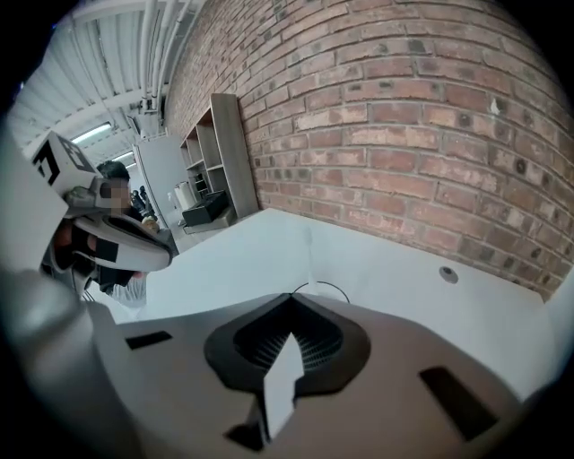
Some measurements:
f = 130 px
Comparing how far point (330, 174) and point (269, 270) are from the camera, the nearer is point (269, 270).
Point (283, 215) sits 58 cm from the camera.
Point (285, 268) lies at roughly 33 cm from the camera.
